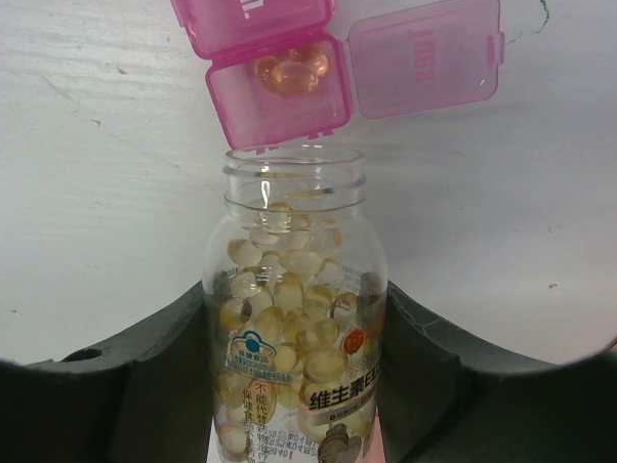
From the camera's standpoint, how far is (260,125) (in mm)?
120

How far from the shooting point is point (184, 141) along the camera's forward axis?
0.143 metres

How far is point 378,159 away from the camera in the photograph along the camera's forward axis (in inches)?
5.99

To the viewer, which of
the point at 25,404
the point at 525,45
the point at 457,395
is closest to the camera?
the point at 25,404

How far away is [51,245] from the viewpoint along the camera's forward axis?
6.46 inches

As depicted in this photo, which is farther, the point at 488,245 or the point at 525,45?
the point at 488,245

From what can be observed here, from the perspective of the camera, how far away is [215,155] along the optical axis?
5.79 inches

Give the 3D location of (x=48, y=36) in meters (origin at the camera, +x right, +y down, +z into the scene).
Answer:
(-0.081, -0.061, 0.122)

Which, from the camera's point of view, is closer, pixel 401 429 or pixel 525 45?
pixel 401 429

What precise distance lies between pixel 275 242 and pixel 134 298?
0.374 ft

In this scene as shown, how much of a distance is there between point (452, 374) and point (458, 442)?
12 millimetres

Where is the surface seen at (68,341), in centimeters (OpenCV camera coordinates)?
(-12.0, 5.5, 19.6)

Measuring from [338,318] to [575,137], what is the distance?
0.123 m

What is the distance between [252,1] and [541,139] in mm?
117

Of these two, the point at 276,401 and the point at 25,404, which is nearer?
the point at 25,404

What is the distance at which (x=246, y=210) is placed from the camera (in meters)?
0.104

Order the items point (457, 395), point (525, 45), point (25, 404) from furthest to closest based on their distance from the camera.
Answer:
point (525, 45) → point (457, 395) → point (25, 404)

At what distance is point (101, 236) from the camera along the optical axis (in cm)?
16.3

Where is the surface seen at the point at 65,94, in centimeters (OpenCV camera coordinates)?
(-8.2, -4.6, 13.1)

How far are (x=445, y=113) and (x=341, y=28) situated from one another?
0.048 metres

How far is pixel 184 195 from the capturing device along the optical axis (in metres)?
0.155

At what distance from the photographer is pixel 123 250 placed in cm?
16.8

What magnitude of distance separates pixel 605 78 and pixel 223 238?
0.142m
